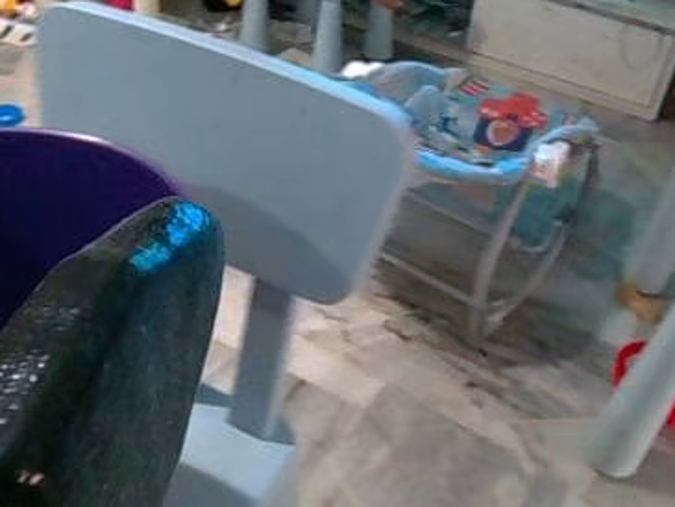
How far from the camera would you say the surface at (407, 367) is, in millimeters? 1212 millimeters
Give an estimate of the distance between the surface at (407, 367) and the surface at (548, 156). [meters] 0.403 meters
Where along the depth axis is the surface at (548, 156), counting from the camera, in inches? 45.7 inches
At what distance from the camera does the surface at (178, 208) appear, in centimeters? 9.9 centimeters
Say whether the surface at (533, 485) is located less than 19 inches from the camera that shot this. no
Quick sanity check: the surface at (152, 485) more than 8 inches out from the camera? no
